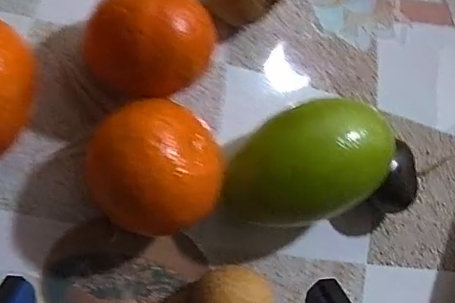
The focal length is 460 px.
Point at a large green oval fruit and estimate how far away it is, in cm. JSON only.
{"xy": [319, 157], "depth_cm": 12.5}
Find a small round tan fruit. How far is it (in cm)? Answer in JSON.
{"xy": [232, 300], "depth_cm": 12.3}
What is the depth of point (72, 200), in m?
0.137
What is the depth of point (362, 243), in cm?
16.3
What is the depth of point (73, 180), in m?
0.138
